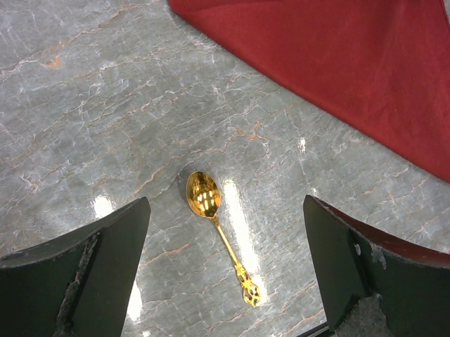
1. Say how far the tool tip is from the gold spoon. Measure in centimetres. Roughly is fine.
That's about 18 centimetres.
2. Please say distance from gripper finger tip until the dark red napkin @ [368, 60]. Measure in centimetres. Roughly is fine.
Approximately 42 centimetres.
